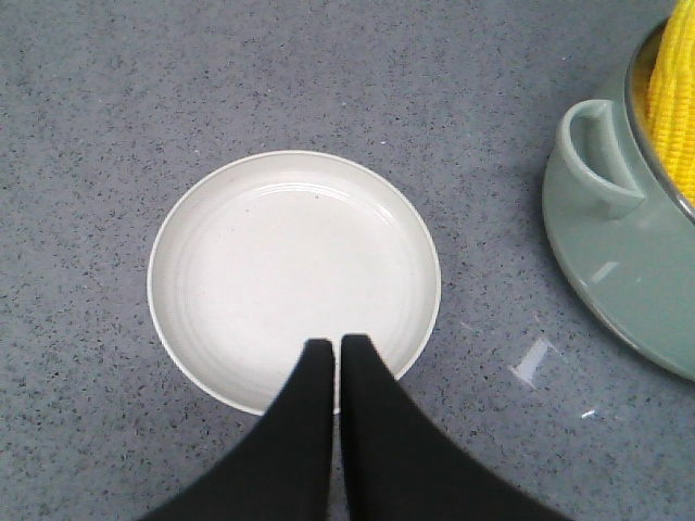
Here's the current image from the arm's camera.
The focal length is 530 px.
[request] At what distance from the camera does the corn seen at (675, 98) appear in cm? Leave out the unit.
[reply] 32
[request] ok so the spot at (192, 352) and the spot at (327, 72), which one is further away from the camera in this shot
[reply] spot at (327, 72)
[request] Of the white plate seen at (294, 277) and the spot at (651, 155), is the latter farther from the camera?
[reply] No
[request] The spot at (212, 385) vs the spot at (311, 98), which is nearer the lens?
[reply] spot at (212, 385)
